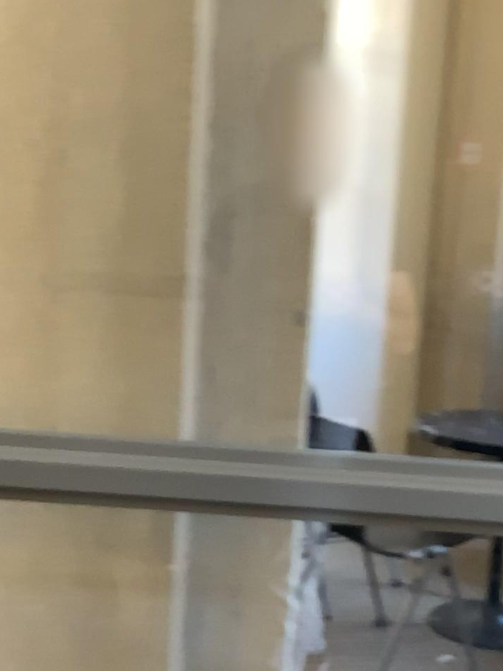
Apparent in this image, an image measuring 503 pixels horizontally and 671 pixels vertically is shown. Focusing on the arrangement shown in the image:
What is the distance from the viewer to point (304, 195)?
188 centimetres

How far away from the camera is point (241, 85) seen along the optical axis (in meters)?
1.82

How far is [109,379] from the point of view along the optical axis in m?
1.70

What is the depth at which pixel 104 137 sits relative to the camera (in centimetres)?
167

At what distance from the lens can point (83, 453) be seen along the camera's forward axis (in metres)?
1.30

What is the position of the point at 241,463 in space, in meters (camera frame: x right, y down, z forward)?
(-0.01, 0.15, 1.29)

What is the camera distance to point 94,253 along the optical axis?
1.68 metres

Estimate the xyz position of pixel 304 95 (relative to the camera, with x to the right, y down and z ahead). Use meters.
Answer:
(0.08, -0.38, 1.80)

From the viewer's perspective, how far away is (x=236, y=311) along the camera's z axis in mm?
1879

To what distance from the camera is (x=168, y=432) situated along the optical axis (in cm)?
171

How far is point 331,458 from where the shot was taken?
51.7 inches
